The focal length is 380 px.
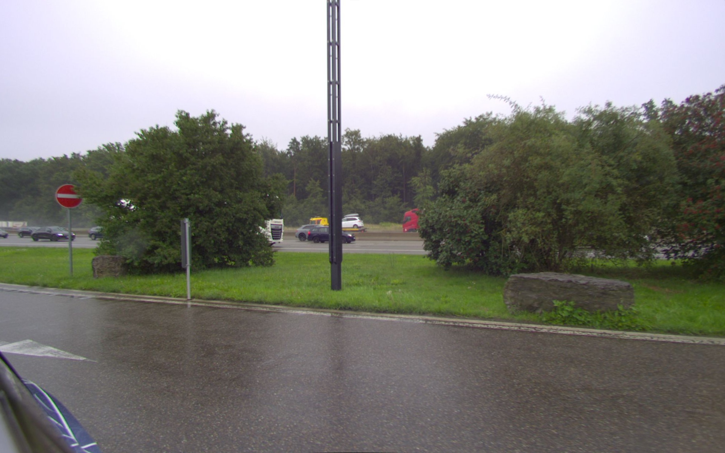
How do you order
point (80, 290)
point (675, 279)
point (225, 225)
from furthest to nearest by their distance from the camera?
1. point (225, 225)
2. point (80, 290)
3. point (675, 279)

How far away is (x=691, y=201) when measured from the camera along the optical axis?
786 cm

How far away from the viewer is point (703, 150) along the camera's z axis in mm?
8123

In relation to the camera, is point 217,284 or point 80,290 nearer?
point 217,284

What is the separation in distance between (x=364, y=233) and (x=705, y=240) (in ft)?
113

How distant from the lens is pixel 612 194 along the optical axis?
26.7 feet

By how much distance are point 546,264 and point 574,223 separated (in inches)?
68.3

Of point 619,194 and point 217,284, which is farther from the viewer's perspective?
point 217,284

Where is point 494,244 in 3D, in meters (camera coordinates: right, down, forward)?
(3.66, 0.50, 9.99)

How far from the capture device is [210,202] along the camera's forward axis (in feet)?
38.5

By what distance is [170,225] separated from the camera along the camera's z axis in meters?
11.6

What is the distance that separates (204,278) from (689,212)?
467 inches

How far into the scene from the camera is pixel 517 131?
27.4 ft

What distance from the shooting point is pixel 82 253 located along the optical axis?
24.5 metres

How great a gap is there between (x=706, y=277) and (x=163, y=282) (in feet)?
42.1

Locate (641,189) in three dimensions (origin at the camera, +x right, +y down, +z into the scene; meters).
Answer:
(6.23, -0.76, 8.25)

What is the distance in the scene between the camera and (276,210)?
14.3m

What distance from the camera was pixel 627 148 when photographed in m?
9.13

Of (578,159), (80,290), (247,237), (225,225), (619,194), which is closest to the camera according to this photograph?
(619,194)

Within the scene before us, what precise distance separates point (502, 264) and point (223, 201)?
862cm

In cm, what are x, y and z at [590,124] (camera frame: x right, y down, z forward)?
(574, -241, 924)

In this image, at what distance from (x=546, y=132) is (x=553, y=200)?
154 cm

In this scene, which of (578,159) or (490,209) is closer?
(578,159)
